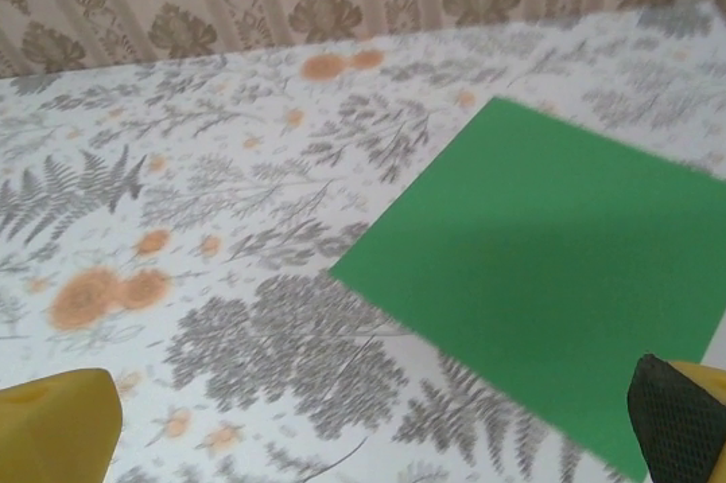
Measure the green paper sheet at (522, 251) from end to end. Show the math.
Physical span ≈ 19.4 cm
Edges: (403, 194), (707, 341)
Apparent span = √((707 - 403)² + (341 - 194)²) = 338 px
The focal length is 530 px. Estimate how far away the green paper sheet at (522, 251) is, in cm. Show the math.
Distance = focal length × physical span / apparent span = 530 × 19.4 / 338 = 30.4 cm
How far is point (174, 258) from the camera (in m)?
0.36
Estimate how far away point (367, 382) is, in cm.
28.2
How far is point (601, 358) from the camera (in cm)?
27.1
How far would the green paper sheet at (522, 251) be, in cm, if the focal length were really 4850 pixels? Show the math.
Distance = focal length × physical span / apparent span = 4850 × 19.4 / 338 = 278.4 cm
